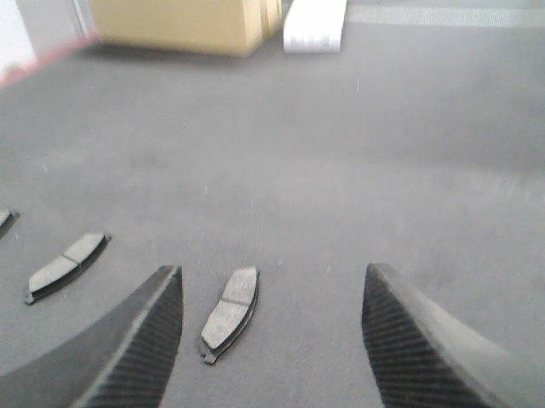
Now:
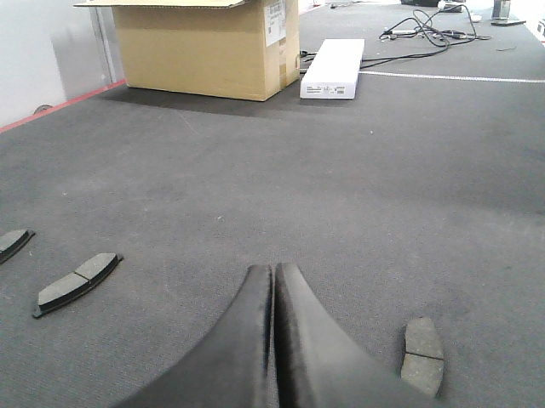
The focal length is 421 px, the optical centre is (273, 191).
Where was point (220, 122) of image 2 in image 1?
[201, 81]
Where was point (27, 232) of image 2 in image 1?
[11, 214]
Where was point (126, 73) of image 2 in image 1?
[98, 28]
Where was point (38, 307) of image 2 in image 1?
[30, 293]
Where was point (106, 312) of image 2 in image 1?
[99, 295]
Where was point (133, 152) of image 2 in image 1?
[112, 119]
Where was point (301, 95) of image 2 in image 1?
[285, 50]
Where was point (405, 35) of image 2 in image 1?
out of view
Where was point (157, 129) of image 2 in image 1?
[136, 91]
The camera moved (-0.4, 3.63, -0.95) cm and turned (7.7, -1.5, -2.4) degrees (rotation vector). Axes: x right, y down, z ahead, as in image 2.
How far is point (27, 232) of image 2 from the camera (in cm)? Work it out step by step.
In image 1: (11, 214)
Lens distortion: small
With the camera's turn undone = (11, 214) rotated by (-7.7, 1.5, 2.4) degrees = (20, 260)
Parallax in y = 260 - 232 = 28 px
Pixels from centre = 260 - 191 = 69 px
Depth = (focal length · move down - pixels from centre · move ahead) / parallax = (421 · 3.63 - 69 · (-0.95)) / 28 = (1528.23 - (-65.55)) / 28 = 1593.78 / 28 = 56.9 cm
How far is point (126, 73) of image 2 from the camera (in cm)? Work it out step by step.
In image 1: (98, 28)
Lens distortion: small
With the camera's turn undone = (98, 28) rotated by (-7.7, 1.5, 2.4) degrees = (123, 85)
Parallax in y = 85 - 73 = 12 px
Pixels from centre = 85 - 191 = -106 px
Depth = (focal length · move down - pixels from centre · move ahead) / parallax = (421 · 3.63 - (-106) · (-0.95)) / 12 = (1528.23 - 100.7) / 12 = 1427.53 / 12 = 119.0 cm
